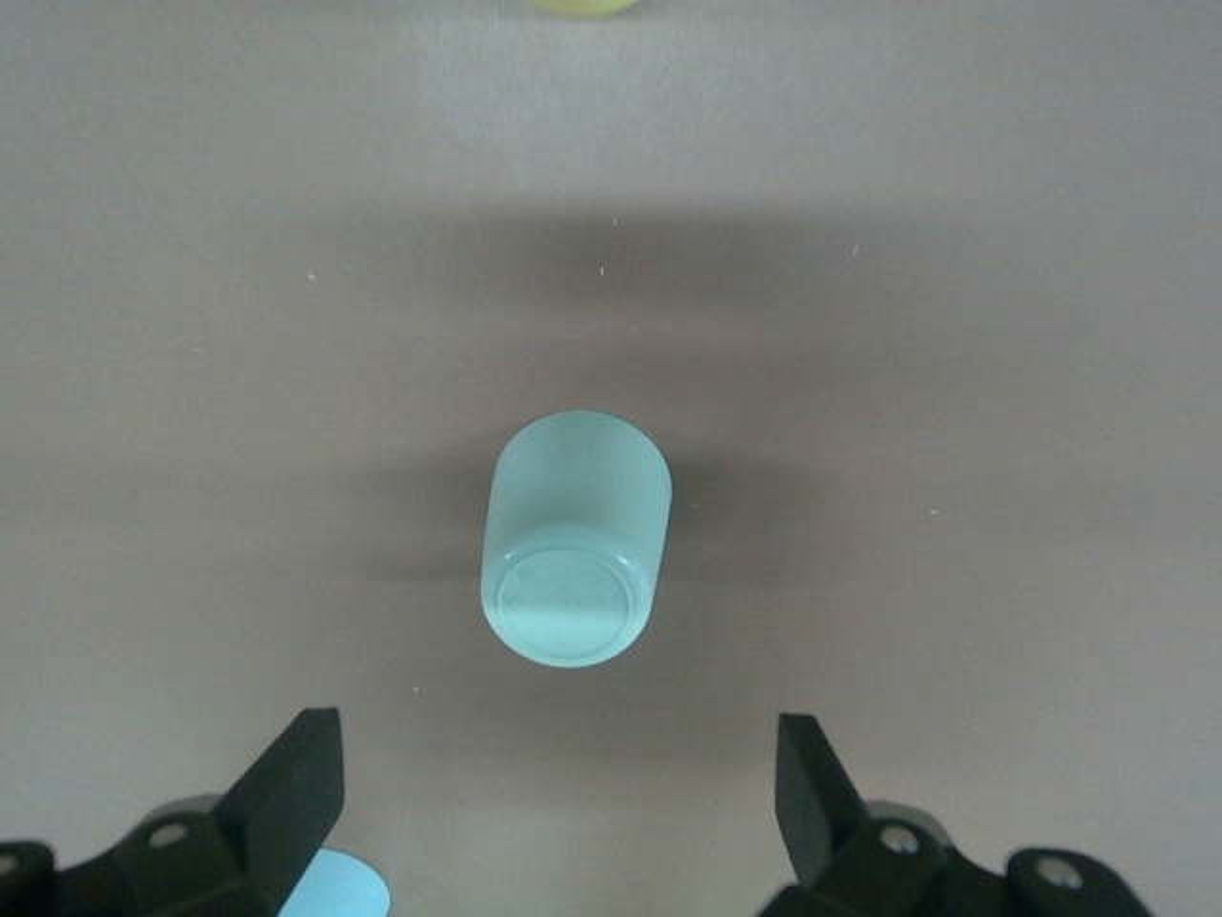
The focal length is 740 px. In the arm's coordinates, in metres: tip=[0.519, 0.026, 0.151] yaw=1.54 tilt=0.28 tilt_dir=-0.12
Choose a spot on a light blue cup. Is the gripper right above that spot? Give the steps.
Light blue cup: pixel (579, 505)
Where the gripper would land: (584, 560)
Error right in the image ≈ -0.003 m
Error up in the image ≈ 0.011 m
Image right, in the arm's axes = (cos(yaw), sin(yaw)) = (cos(1.54), sin(1.54)) = (0.031, 1.000)
Image up, in the arm's axes = (-sin(yaw), cos(yaw)) = (-1.000, 0.031)
Move = error right · image right + error up · image up = -0.003 · (0.031, 1.000) + 0.011 · (-1.000, 0.031) = (-0.011, -0.003) m
Target = tip + move = (0.519, 0.026) + (-0.011, -0.003) = (0.508, 0.023) m
Distance to move = √((-0.011)² + (-0.003)²) = 0.011 m
Lined up (within 0.02 m)? 0.011 < 0.02, so yes
